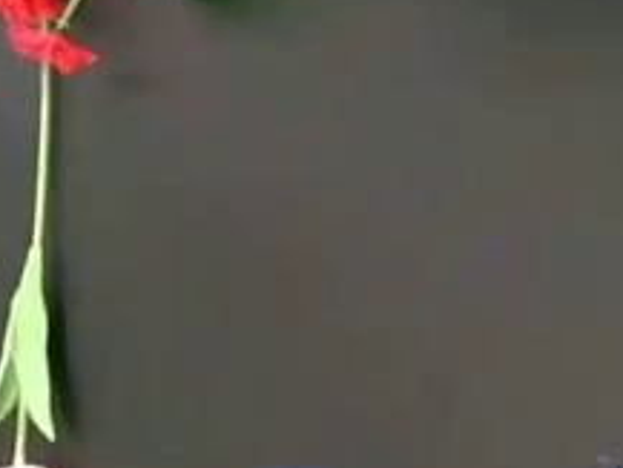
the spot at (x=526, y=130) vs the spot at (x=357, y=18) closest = The spot at (x=526, y=130)
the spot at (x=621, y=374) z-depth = 0.257 m
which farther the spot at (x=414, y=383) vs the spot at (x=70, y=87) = The spot at (x=70, y=87)
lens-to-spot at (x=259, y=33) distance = 0.387 m
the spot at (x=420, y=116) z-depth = 0.323 m
